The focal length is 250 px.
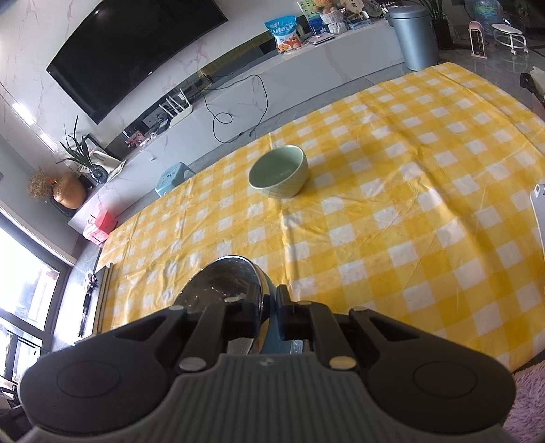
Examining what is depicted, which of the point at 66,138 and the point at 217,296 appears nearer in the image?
the point at 217,296

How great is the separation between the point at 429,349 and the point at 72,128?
231.0 cm

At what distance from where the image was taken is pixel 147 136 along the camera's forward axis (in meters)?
1.69

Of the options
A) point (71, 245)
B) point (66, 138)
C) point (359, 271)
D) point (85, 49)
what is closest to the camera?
point (359, 271)

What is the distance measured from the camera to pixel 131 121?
1.62 m

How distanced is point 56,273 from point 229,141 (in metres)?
2.22

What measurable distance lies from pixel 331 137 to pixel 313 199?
15.3 centimetres

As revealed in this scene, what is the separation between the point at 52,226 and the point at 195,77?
195.1cm

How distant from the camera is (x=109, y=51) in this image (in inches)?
43.23

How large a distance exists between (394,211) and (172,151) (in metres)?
1.61

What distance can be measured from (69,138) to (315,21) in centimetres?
204.0

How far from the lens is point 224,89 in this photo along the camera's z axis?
4.534 feet

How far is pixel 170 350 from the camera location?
6.8cm

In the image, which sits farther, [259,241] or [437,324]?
[259,241]

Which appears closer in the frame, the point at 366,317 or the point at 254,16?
the point at 366,317

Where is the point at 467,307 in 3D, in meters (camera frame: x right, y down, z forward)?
(0.201, 0.078, 0.190)

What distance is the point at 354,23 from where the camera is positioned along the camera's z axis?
1113mm

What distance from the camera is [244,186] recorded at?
0.49 metres

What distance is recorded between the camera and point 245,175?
50.8 centimetres

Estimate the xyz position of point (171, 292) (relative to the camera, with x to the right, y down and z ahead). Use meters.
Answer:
(-0.171, 0.111, 0.421)

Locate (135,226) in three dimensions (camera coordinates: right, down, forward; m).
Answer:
(-0.376, -0.010, 0.656)

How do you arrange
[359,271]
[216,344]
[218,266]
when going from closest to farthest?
[216,344], [218,266], [359,271]

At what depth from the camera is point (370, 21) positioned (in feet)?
3.56
